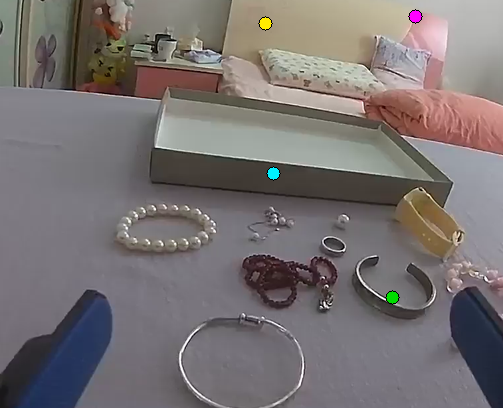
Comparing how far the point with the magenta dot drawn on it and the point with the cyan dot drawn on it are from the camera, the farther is the point with the magenta dot drawn on it.
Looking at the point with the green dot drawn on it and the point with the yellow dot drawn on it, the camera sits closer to the point with the green dot drawn on it.
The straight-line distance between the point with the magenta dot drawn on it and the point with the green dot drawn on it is 2.62 metres.
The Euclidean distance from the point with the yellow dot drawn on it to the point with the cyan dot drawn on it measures 2.13 metres.
